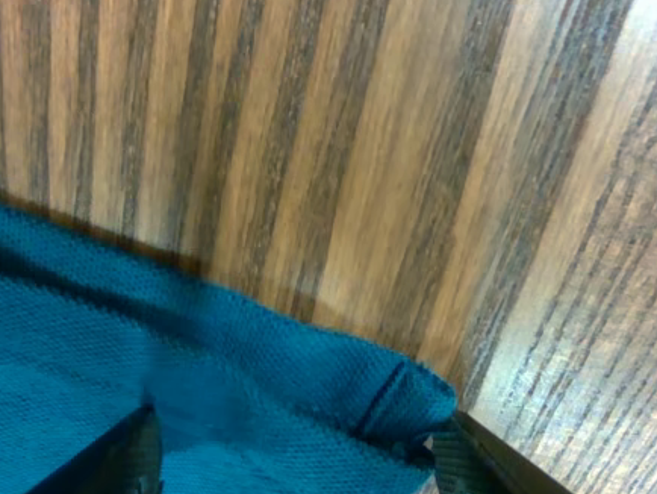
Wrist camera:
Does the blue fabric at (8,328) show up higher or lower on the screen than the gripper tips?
Higher
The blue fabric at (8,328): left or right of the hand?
Left
